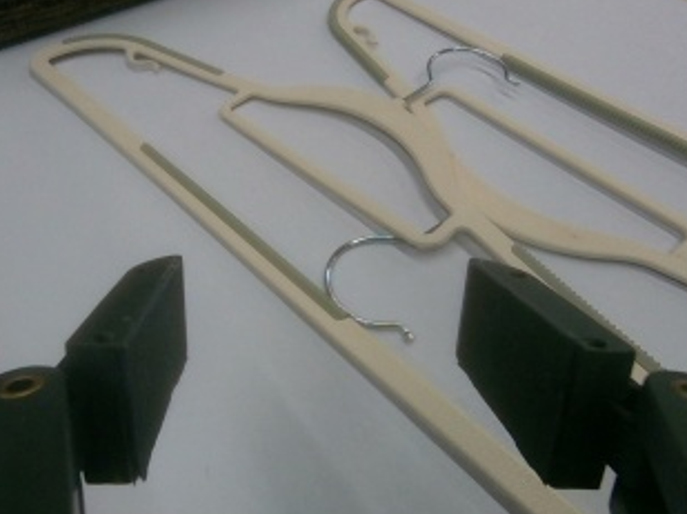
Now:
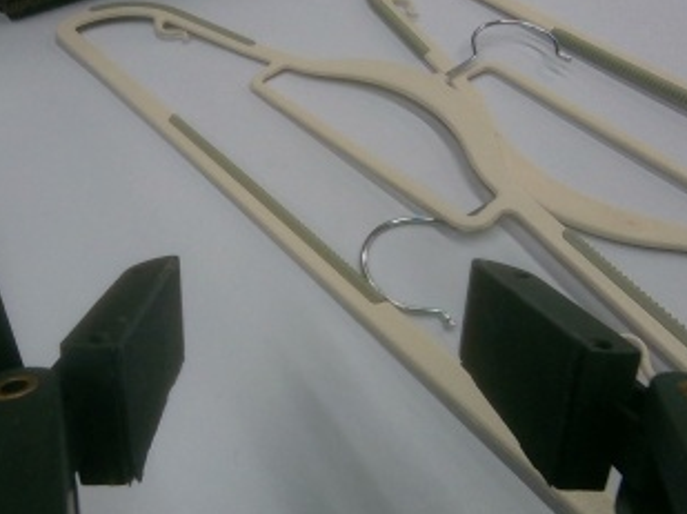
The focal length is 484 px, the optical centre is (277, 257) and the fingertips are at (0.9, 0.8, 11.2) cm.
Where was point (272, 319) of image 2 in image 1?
[241, 338]
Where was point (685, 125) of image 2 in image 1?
[623, 143]
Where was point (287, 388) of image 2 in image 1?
[257, 404]
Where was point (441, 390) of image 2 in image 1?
[401, 400]
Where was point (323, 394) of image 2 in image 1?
[291, 409]
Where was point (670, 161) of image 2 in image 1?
[609, 177]
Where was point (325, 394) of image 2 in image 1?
[293, 409]
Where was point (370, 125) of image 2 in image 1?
[333, 149]
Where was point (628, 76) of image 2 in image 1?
[570, 98]
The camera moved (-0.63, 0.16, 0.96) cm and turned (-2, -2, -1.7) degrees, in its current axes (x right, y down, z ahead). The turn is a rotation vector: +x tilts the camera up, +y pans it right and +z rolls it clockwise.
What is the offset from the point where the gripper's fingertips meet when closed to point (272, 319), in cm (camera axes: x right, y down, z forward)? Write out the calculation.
Match in image 1: (241, 338)
Lens distortion: small
Corrected for the turn = (241, 338) rotated by (2, 2, 1.7) degrees = (256, 320)
Parallax in x = 256 − 272 = -16 px
Pixels from centre = 256 − 277 = -21 px
Depth = (focal length × move right − pixels from centre × move ahead) / parallax = (484 × (-0.63) − (-21) × 0.96) / (-16) = (-304.92 − (-20.16)) / (-16) = -284.76 / (-16) = 17.8 cm
Right of the camera = (x − centre x) × depth / focal length = (272 − 277) × 17.8 / 484 = -0.2 cm
Down from the camera = (y − centre y) × depth / focal length = (319 − 257) × 17.8 / 484 = 2.3 cm
Offset = (right, down, depth) − fingertips = (-0.2, 2.3, 17.8) − (0.9, 0.8, 11.2) = (-1.1, 1.5, 6.6) cm
Would the fingertips close on that exact spot? no
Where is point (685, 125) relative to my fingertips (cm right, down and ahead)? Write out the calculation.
Match in image 1: (623, 143)
Lens distortion: small
Corrected for the turn = (623, 143) rotated by (2, 2, 1.7) degrees = (656, 133)
Parallax in x = 656 − 685 = -29 px
Pixels from centre = 656 − 277 = 379 px
Depth = (focal length × move right − pixels from centre × move ahead) / parallax = (484 × (-0.63) − 379 × 0.96) / (-29) = (-304.92 − 363.84) / (-29) = -668.76 / (-29) = 23.1 cm
Right of the camera ≈ 19.7 cm
Down from the camera ≈ -6.4 cm
Offset = (right, down, depth) − fingertips = (19.7, -6.4, 23.1) − (0.9, 0.8, 11.2) = (18.8, -7.2, 11.9) cm
Would the fingertips close on that exact spot? no
